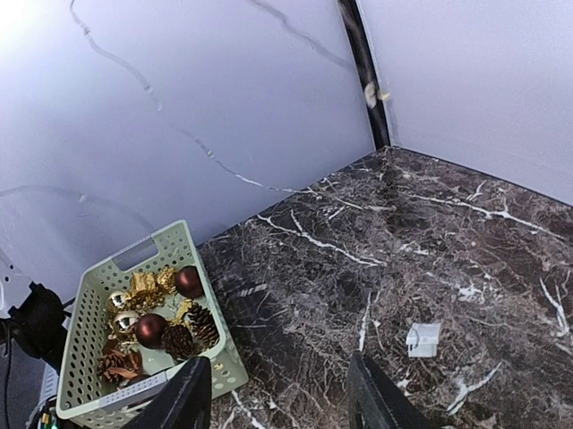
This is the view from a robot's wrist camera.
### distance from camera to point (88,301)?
about 40.3 centimeters

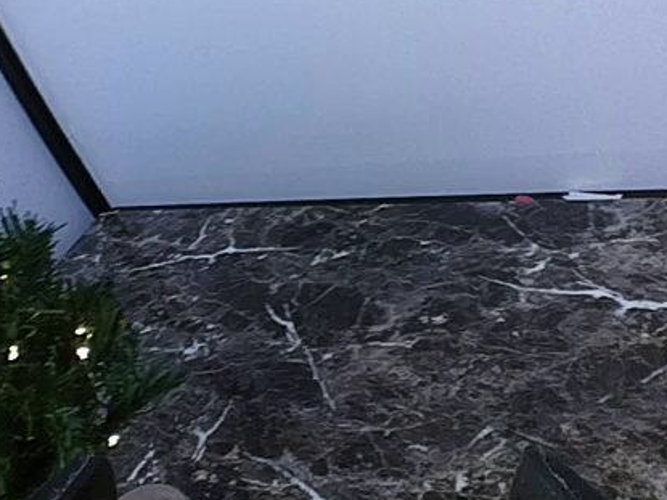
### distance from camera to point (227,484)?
about 43.6 centimeters

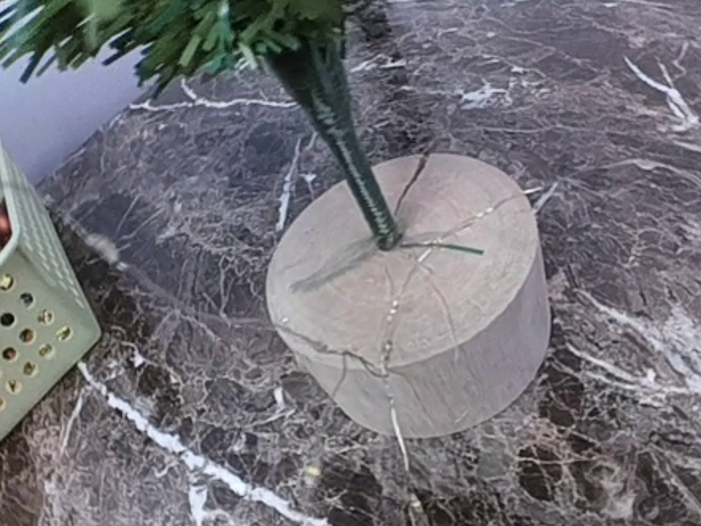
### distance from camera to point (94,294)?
about 32.2 centimeters

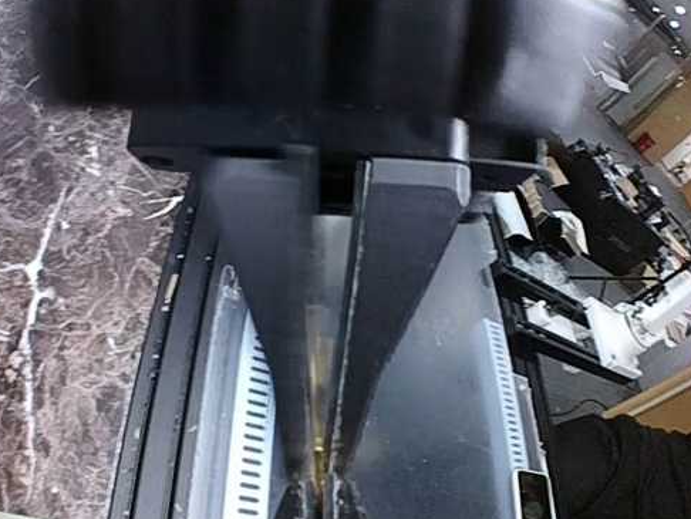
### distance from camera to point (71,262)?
about 38.1 centimeters

